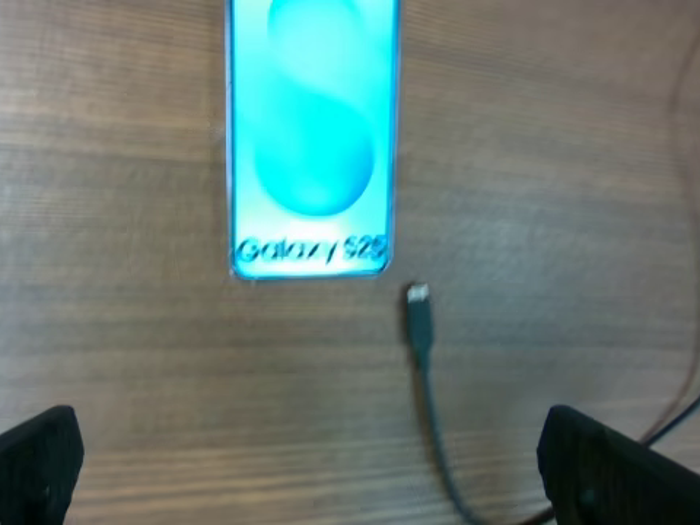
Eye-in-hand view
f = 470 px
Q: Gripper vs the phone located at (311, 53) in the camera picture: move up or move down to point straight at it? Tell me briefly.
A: Go up to aim at the phone.
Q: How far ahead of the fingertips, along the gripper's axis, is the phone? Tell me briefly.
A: 13.6 centimetres.
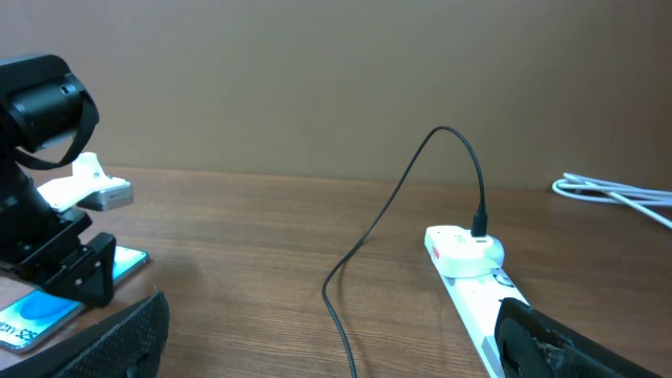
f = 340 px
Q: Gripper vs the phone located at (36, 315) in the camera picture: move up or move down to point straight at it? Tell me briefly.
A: Go down to aim at the phone located at (36, 315).
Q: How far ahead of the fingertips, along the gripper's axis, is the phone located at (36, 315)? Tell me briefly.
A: 17.1 centimetres.
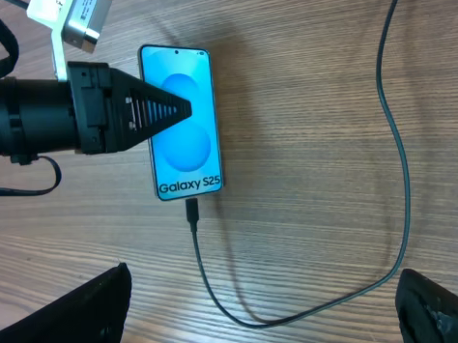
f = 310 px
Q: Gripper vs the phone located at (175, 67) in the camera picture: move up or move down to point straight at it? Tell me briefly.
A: Go up to aim at the phone.
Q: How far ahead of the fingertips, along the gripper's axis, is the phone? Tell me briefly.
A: 23.4 centimetres.
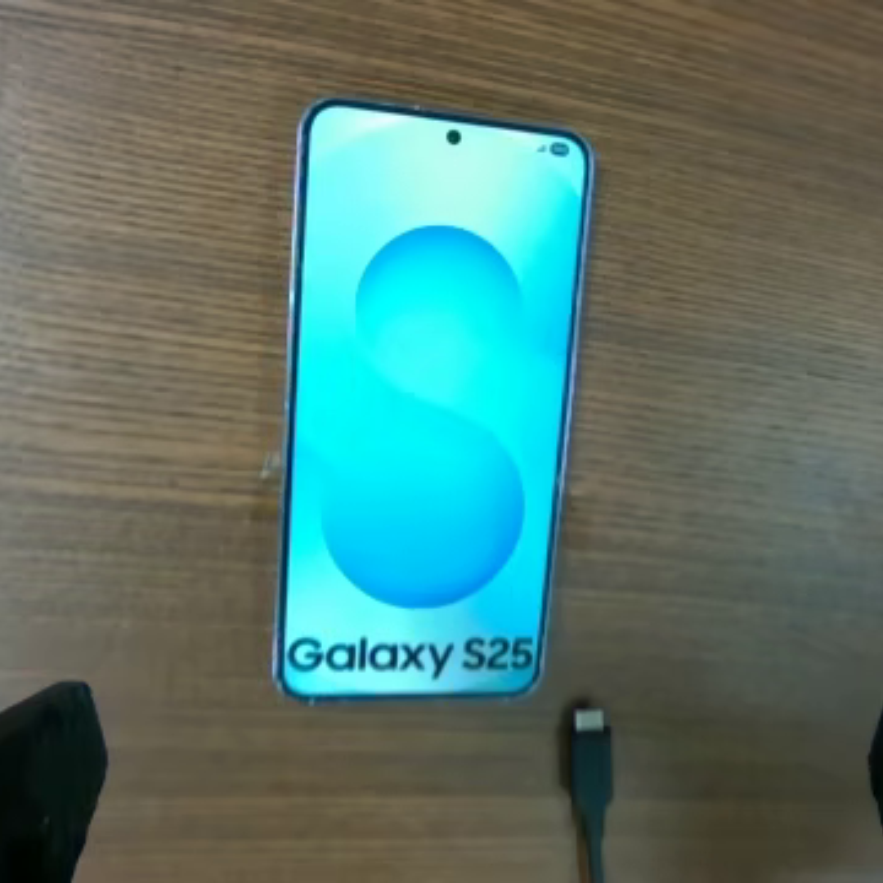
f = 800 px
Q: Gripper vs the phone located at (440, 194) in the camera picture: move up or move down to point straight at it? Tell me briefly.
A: Go up to aim at the phone.
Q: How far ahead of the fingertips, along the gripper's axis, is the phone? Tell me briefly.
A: 12.5 centimetres.
